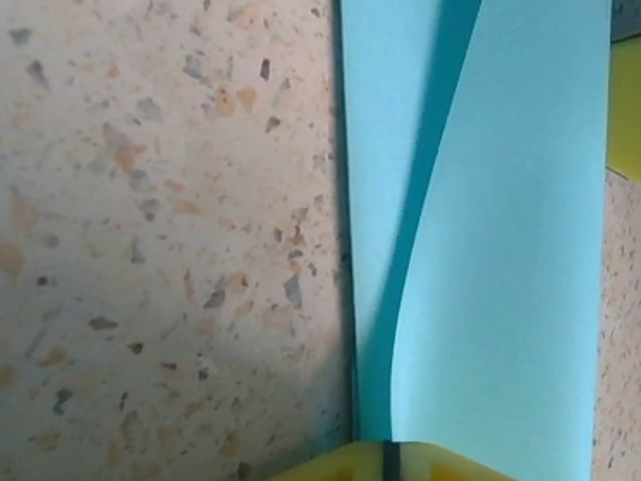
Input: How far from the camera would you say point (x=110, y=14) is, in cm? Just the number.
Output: 6.4
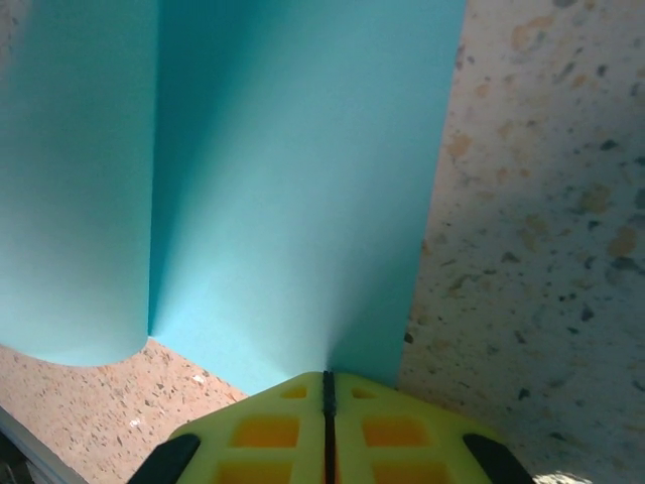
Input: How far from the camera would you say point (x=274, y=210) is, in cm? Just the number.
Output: 8.3
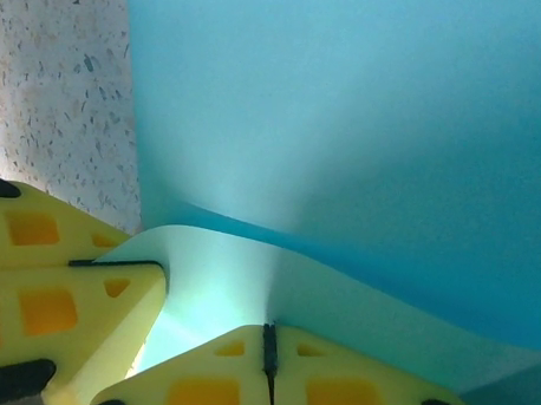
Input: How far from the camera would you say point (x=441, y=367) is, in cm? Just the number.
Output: 7.3
